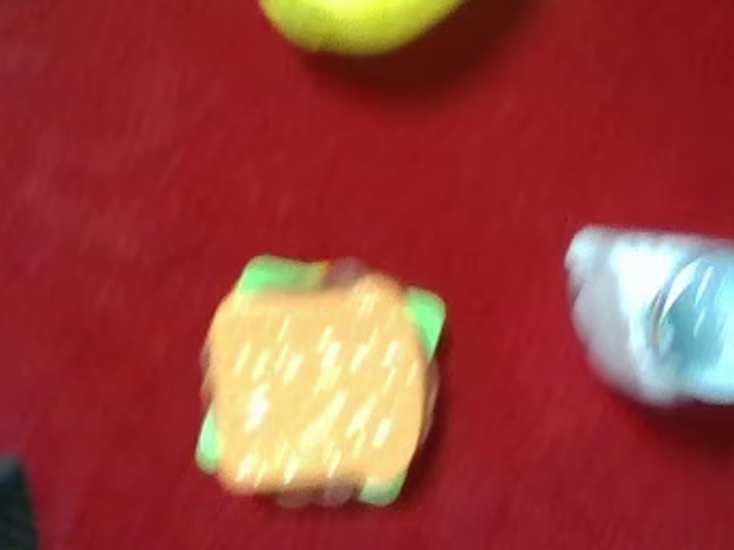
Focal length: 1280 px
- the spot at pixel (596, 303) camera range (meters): 0.32
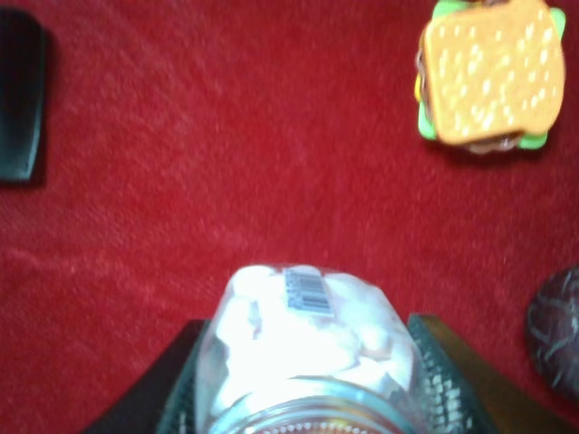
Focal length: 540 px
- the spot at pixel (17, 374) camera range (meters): 0.27
